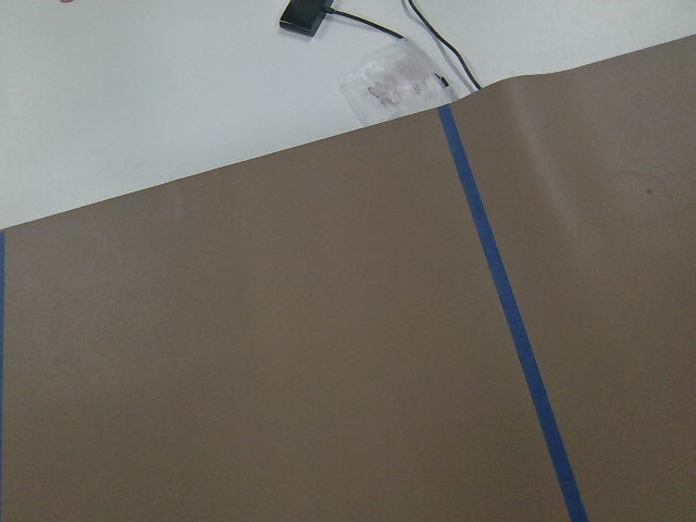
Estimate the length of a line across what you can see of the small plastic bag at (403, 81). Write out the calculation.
Real size: about 10.0 cm
Opposite edges: (352, 107), (435, 66)
Apparent size = sqrt((435 - 352)^2 + (107 - 66)^2) = 93 px
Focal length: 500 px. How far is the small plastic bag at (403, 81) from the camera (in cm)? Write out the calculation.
Depth = focal length * real size / apparent size = 500 * 10.0 / 93 = 53.8 cm
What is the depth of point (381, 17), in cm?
57.8
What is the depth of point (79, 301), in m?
0.418
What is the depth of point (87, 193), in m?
0.567
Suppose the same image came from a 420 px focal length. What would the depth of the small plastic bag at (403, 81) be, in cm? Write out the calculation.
Depth = focal length * real size / apparent size = 420 * 10.0 / 93 = 45.2 cm
